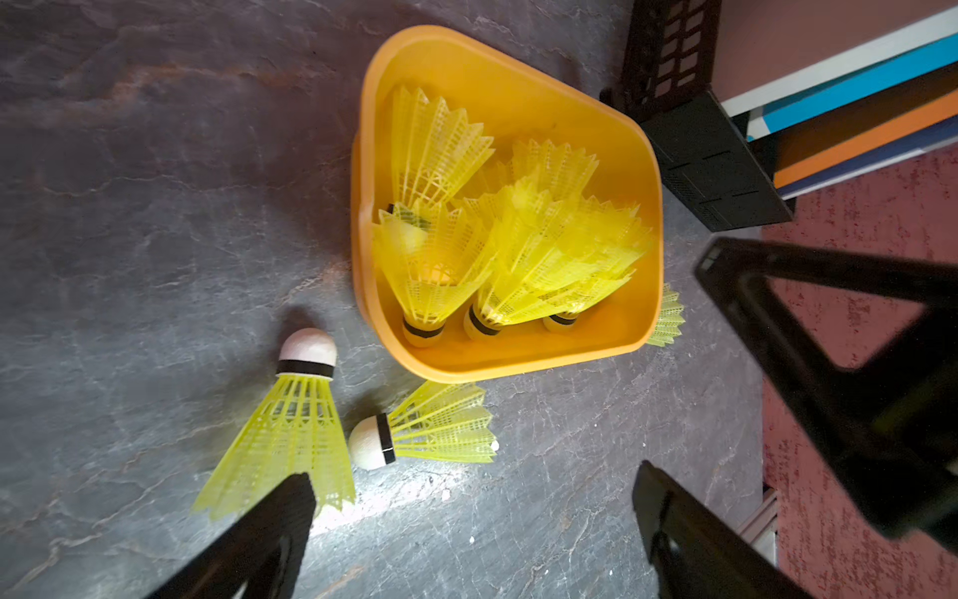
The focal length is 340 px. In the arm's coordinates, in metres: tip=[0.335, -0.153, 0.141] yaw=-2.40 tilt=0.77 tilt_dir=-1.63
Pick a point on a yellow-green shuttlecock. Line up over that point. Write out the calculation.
Yellow-green shuttlecock: pixel (440, 148)
Going straight down, the gripper lands at: (351, 394)
Gap right in the picture ≈ 0.031 m
Gap up in the picture ≈ 0.127 m
Picture right, in the arm's axes = (cos(yaw), sin(yaw)) = (cos(-2.40), sin(-2.40)) = (-0.737, -0.675)
Picture up, in the arm's axes = (-sin(yaw), cos(yaw)) = (0.675, -0.737)
Move = gap right · picture right + gap up · picture up = 0.031 · (-0.737, -0.675) + 0.127 · (0.675, -0.737) = (0.063, -0.115) m
Target = tip + move = (0.335, -0.153) + (0.063, -0.115) = (0.398, -0.268) m
Length of the move = √(0.063² + (-0.115)²) = 0.131 m
Lined up before the move (within 0.02 m)? 0.131 ≥ 0.02, so no
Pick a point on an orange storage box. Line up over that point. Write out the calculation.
Orange storage box: pixel (527, 107)
Going straight down, the gripper lands at: (351, 394)
Gap right in the picture ≈ 0.095 m
Gap up in the picture ≈ 0.171 m
Picture right, in the arm's axes = (cos(yaw), sin(yaw)) = (cos(-2.40), sin(-2.40)) = (-0.737, -0.675)
Picture up, in the arm's axes = (-sin(yaw), cos(yaw)) = (0.675, -0.737)
Move = gap right · picture right + gap up · picture up = 0.095 · (-0.737, -0.675) + 0.171 · (0.675, -0.737) = (0.045, -0.190) m
Target = tip + move = (0.335, -0.153) + (0.045, -0.190) = (0.380, -0.343) m
Length of the move = √(0.045² + (-0.190)²) = 0.195 m
Lined up before the move (within 0.02 m)? 0.195 ≥ 0.02, so no
